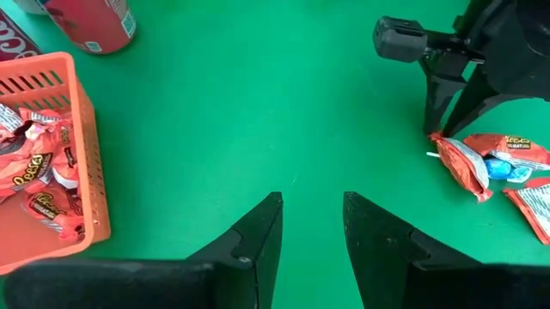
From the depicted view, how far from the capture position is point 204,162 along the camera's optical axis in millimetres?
252

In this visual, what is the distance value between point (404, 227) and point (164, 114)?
9.61 inches

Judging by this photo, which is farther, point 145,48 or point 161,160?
point 145,48

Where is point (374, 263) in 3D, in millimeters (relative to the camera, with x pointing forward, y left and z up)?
(75, -26, -29)

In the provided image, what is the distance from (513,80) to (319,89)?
158mm

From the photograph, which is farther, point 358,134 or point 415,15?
point 415,15

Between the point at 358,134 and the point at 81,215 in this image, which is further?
the point at 358,134

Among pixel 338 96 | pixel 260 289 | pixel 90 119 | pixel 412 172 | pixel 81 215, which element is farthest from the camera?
pixel 338 96

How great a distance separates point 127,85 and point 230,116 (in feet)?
0.347

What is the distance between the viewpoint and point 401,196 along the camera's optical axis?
26.0 cm

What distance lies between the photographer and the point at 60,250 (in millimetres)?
162

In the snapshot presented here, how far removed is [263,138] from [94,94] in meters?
0.166

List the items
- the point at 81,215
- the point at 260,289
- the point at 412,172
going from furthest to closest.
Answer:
1. the point at 412,172
2. the point at 81,215
3. the point at 260,289

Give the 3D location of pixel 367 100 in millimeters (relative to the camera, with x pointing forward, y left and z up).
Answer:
(293, -95, 60)

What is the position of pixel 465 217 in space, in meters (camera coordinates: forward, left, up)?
(0.260, -0.177, -0.057)

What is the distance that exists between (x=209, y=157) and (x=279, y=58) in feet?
0.436

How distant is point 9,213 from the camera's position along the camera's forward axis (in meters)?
0.217

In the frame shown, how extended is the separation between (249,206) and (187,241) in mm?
58

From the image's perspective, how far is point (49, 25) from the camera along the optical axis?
0.284 metres

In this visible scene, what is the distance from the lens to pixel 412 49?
21.0cm

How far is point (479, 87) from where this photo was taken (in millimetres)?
242

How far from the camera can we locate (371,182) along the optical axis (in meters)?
0.262

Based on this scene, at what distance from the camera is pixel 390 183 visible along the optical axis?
263 millimetres
